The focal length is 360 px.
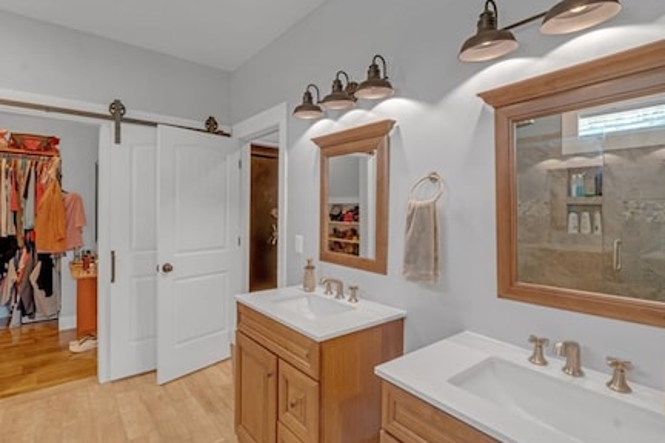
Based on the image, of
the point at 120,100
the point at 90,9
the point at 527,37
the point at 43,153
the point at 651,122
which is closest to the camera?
the point at 651,122

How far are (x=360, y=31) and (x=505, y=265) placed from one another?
1.47m

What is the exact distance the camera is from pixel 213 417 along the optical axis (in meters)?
2.33

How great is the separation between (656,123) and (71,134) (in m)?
4.83

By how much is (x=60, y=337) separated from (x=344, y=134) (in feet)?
11.9

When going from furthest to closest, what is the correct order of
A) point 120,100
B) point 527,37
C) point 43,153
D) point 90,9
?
1. point 43,153
2. point 120,100
3. point 90,9
4. point 527,37

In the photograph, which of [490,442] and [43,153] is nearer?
[490,442]

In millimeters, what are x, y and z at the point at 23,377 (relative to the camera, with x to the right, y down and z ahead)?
(-2433, 1223, 2663)

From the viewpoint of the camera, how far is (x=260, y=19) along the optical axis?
2.41m

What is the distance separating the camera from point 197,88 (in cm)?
308

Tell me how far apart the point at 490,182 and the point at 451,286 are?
0.47m

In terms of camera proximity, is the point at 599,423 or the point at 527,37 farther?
the point at 527,37

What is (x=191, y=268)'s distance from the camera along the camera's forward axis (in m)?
2.87

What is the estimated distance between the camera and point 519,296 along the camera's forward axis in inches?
54.2

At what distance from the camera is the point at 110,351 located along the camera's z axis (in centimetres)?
267

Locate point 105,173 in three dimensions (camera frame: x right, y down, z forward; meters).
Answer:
(-1.77, -0.38, 2.62)

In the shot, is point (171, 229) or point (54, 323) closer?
point (171, 229)

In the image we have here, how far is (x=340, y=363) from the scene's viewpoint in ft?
4.99

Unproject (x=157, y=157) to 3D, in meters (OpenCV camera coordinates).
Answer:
(-1.37, -0.50, 2.65)

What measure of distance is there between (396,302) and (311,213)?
85cm

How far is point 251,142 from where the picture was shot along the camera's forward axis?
10.8 ft

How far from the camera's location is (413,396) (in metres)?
1.10

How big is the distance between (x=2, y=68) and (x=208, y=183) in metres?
1.55
